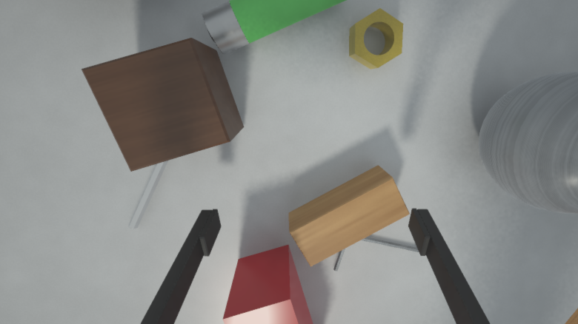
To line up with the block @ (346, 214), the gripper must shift right.
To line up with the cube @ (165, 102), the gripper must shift left.
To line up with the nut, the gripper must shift right.
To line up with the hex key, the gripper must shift right.
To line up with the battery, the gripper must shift left.
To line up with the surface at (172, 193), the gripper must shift left.
